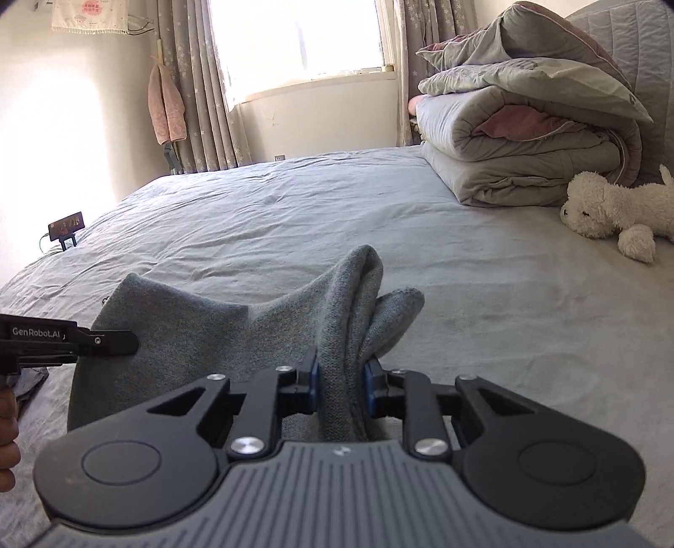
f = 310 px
which farther the spot at (x=475, y=122) vs the spot at (x=270, y=87) - the spot at (x=270, y=87)
which farther the spot at (x=87, y=173) vs the spot at (x=472, y=271) - the spot at (x=87, y=173)
which farther the spot at (x=118, y=105) vs the spot at (x=541, y=363) - the spot at (x=118, y=105)
dist the spot at (x=87, y=173) to the spot at (x=541, y=363) - 2.50 metres
depth of the spot at (x=308, y=136) - 2.35 metres
